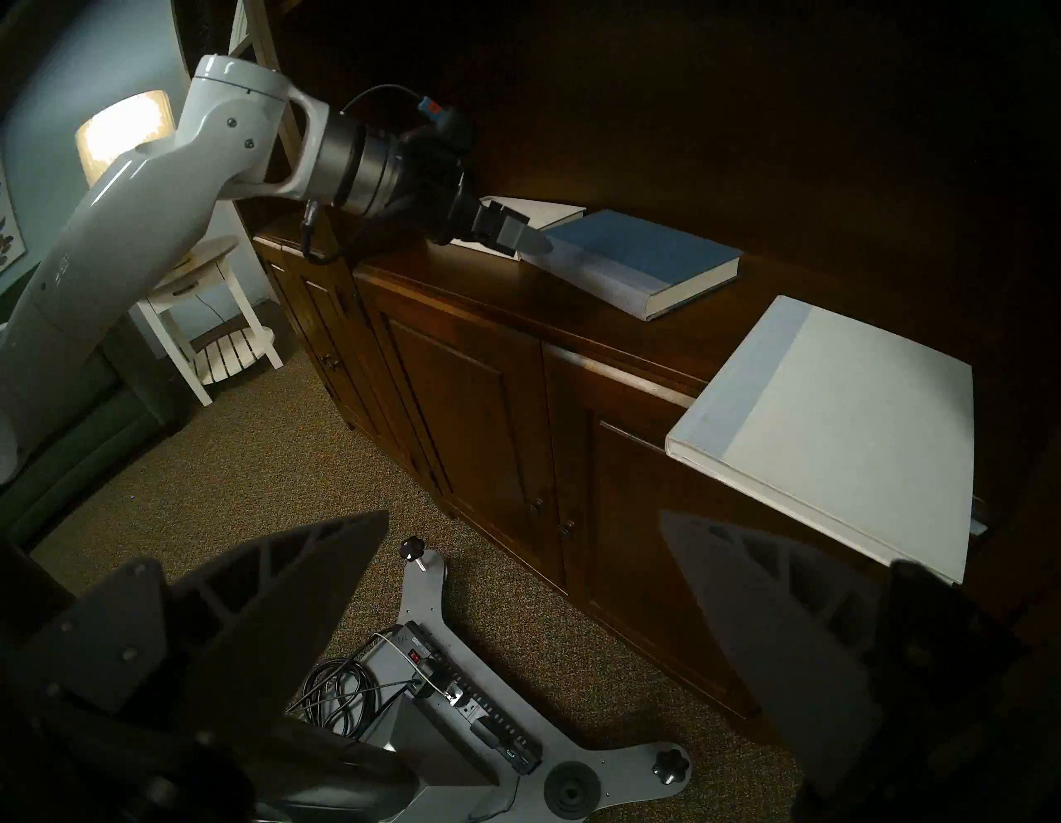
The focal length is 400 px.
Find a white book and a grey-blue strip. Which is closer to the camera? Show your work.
White book: pixel (547, 215), depth ≈ 60.5 cm
Grey-blue strip: pixel (746, 375), depth ≈ 30.3 cm
Comparison: 30.3 < 60.5
Closer to the camera: grey-blue strip
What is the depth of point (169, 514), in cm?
128.9
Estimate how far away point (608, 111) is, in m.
0.511
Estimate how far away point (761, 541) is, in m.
0.084
